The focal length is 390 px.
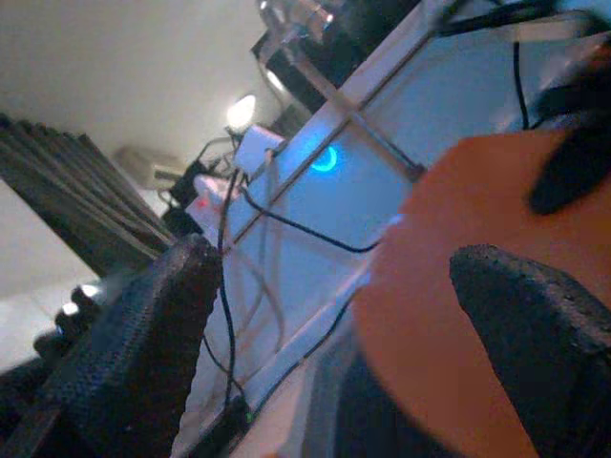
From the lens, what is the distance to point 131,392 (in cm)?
6.2

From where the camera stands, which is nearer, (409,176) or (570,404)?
(570,404)

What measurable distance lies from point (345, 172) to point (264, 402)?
334mm

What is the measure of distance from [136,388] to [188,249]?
3.5 cm

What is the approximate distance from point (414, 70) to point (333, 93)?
5.01 inches

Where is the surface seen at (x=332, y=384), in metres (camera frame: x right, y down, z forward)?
(0.025, 0.160, 0.406)

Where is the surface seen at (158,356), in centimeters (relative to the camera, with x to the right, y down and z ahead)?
(-2.7, 2.2, 6.9)

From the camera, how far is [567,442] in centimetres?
6.4

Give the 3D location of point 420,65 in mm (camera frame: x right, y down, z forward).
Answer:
(147, -220, 502)

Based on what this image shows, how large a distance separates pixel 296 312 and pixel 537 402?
1.616ft

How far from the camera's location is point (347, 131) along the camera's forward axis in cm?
50.5

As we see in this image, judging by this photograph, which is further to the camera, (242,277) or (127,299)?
(242,277)

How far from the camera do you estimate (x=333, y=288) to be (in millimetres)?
534

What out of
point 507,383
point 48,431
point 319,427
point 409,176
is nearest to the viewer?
point 48,431

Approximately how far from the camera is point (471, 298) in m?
0.097

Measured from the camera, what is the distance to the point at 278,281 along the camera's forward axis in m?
0.542

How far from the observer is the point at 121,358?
0.204ft

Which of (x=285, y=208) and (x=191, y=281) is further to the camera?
(x=285, y=208)

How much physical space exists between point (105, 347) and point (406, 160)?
17.76 inches

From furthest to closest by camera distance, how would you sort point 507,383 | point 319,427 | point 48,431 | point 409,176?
point 409,176, point 319,427, point 507,383, point 48,431

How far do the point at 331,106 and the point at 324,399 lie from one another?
0.350 m

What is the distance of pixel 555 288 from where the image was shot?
0.229 ft

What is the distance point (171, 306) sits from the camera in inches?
2.96
